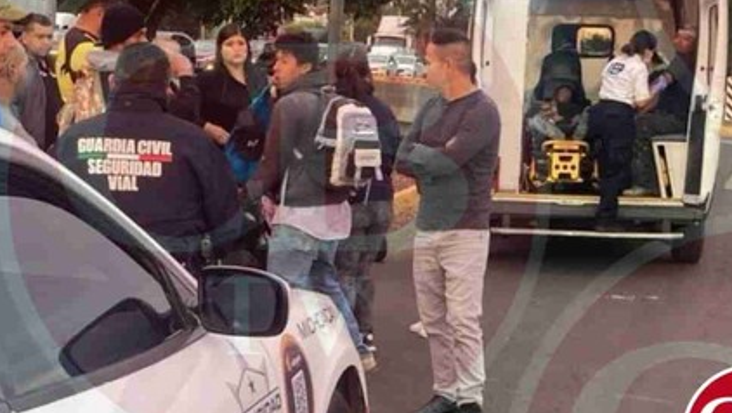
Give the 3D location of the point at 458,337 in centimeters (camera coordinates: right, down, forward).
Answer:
(41, 59, 582)

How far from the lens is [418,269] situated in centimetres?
598

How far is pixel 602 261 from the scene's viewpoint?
10.9 meters

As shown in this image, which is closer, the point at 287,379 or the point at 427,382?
the point at 287,379

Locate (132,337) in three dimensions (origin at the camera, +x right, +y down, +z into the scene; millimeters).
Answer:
(-506, 284, 2760)

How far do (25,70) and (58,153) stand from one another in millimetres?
1551

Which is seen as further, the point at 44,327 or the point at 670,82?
the point at 670,82

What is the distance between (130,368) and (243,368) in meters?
0.45

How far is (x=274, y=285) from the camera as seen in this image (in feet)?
10.2

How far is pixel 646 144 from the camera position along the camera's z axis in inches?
434

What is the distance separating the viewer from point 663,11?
12998 millimetres

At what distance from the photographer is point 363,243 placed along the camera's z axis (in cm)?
681

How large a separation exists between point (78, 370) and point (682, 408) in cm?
443

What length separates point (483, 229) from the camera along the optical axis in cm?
583

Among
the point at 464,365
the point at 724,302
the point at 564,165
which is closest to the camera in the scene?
the point at 464,365

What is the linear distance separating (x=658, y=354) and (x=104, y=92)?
3.55 meters

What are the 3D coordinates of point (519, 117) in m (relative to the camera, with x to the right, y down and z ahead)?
(1.23, -0.72, 10.47)

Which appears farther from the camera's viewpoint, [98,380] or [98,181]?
[98,181]

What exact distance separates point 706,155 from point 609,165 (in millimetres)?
736

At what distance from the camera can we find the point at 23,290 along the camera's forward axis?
2.54 metres

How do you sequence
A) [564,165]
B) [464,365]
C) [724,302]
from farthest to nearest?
1. [564,165]
2. [724,302]
3. [464,365]

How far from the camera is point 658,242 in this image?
11.1 metres

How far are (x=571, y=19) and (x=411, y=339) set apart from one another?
647cm
